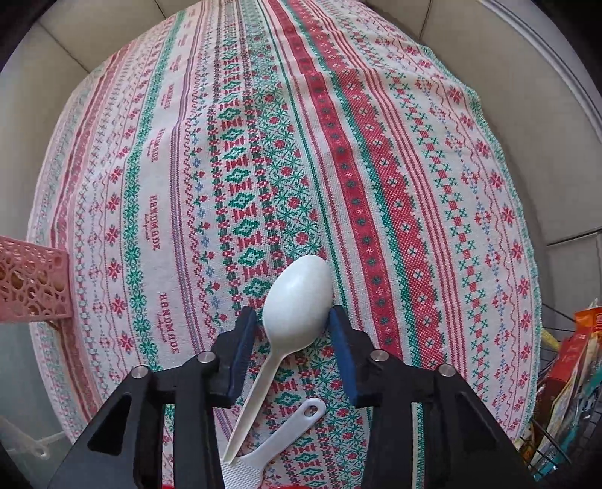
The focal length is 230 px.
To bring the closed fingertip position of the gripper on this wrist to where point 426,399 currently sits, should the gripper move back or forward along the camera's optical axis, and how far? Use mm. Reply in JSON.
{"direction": "back", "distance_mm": 69}

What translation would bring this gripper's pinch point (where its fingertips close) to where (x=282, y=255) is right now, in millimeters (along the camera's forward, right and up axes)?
(4, -8, 35)

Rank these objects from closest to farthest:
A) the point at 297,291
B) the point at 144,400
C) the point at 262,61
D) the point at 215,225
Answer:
the point at 144,400
the point at 297,291
the point at 215,225
the point at 262,61

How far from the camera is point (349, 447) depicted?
113 mm

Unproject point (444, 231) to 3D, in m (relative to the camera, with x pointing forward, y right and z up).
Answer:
(0.125, 0.097, 0.014)

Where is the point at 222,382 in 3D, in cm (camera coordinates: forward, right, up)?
(6.8, -2.5, -4.4)

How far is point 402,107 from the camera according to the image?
136 mm

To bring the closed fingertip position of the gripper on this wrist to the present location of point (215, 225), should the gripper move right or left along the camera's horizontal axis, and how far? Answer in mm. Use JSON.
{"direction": "left", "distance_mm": 51}

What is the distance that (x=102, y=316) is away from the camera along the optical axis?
0.455 feet

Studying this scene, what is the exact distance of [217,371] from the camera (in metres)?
0.072

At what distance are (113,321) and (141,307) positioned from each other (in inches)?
1.53

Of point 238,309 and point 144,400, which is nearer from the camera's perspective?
point 144,400

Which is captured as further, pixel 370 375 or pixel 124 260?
pixel 124 260

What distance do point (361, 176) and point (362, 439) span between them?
6.87 inches

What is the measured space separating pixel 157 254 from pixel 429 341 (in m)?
0.188

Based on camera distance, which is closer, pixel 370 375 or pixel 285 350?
pixel 370 375

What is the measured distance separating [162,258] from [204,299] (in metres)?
0.043

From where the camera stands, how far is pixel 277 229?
135 mm

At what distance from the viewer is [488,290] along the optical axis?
0.116m

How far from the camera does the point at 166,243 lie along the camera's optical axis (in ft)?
0.461

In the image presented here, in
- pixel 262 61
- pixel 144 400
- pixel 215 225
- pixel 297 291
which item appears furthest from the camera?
pixel 262 61

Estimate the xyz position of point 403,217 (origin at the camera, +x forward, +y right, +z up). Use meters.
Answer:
(0.130, 0.067, 0.023)

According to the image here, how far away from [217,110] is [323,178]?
0.100 meters

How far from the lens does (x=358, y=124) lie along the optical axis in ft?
0.457

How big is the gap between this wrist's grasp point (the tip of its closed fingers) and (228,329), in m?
0.041

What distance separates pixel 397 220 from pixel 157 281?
0.527ft

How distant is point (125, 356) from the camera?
0.437ft
